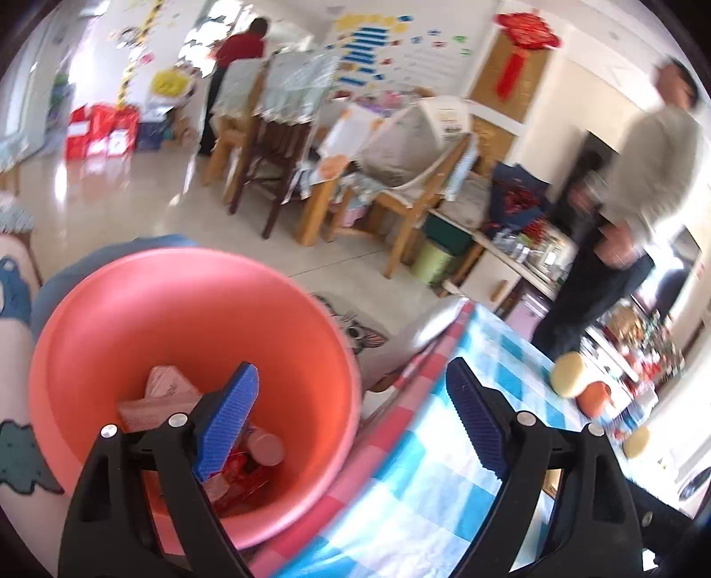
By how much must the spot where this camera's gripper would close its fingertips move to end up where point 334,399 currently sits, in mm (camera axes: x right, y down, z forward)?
(-11, 39, 43)

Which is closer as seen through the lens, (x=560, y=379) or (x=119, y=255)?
(x=119, y=255)

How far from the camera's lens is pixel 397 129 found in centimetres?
116.5

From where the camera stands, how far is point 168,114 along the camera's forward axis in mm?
1919

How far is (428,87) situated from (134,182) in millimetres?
2194

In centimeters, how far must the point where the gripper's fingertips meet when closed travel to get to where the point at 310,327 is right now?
8.8

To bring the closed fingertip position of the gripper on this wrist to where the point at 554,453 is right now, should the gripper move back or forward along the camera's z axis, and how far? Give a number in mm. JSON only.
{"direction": "back", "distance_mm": 80}

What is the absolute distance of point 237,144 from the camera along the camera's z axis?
1.379 metres

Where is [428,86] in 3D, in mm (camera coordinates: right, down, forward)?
(562, -1478, 1516)

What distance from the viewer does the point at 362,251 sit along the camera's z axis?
1.678 meters

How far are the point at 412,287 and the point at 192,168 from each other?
1966 mm

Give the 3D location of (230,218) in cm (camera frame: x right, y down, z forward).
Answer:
(-67.8, -40.6, 138.7)

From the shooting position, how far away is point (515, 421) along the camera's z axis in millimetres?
65

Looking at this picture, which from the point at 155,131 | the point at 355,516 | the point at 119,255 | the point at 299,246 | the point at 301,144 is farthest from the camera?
the point at 155,131

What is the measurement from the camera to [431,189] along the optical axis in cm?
124.4

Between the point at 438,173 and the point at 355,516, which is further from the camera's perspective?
the point at 438,173

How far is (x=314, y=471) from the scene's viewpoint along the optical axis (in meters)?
0.113

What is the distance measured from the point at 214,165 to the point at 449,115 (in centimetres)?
153.0

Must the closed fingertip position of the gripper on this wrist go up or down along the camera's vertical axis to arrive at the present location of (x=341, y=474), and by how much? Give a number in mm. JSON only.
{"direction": "down", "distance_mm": 91}

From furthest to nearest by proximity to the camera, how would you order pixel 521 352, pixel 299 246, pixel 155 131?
pixel 155 131, pixel 299 246, pixel 521 352

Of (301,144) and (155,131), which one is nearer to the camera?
(301,144)

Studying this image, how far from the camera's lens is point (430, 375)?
0.276 m

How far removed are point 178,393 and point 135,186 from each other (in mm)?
1833

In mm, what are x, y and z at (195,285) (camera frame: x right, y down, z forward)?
(-141, -5, 218)

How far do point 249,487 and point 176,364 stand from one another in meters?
0.151

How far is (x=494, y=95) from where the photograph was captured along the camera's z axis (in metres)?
1.270

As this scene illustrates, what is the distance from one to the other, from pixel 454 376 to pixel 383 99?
155.3cm
